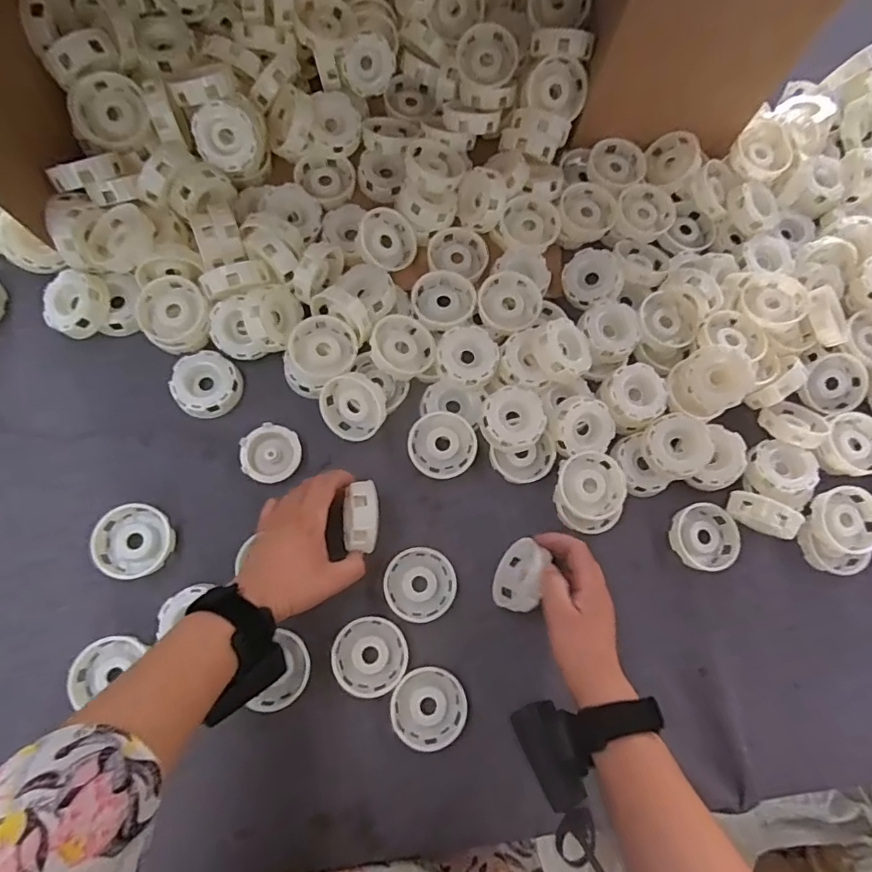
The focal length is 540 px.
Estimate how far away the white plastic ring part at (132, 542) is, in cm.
51.1
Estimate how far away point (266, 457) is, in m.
0.524
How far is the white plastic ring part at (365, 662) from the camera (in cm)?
49.6
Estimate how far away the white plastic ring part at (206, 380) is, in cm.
54.4
